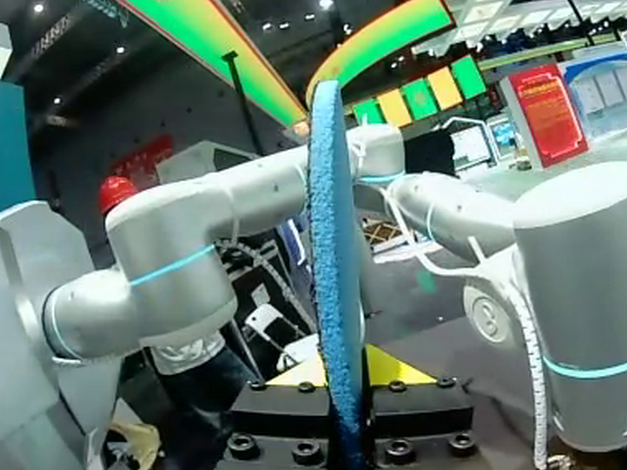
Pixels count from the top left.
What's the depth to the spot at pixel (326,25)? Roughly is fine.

~23ft

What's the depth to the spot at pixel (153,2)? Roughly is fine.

~15ft

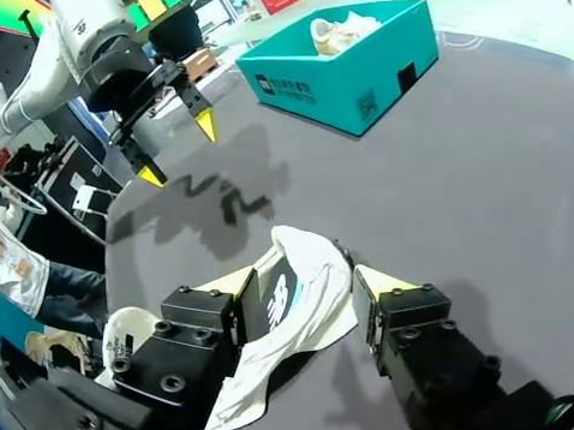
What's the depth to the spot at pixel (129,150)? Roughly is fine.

~1ft

